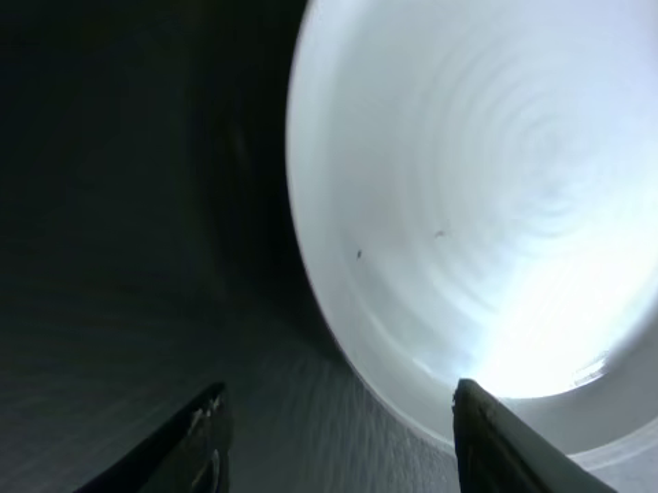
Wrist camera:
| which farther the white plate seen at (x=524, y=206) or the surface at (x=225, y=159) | white plate seen at (x=524, y=206) |
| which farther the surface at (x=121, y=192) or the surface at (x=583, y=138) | surface at (x=583, y=138) |
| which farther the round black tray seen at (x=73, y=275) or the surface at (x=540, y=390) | surface at (x=540, y=390) |
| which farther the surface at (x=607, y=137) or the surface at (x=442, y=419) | surface at (x=607, y=137) |
